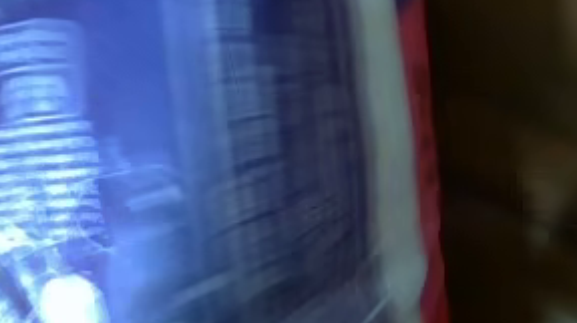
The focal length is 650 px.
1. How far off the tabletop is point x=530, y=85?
0.0 cm
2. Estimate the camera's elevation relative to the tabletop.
10.5 cm
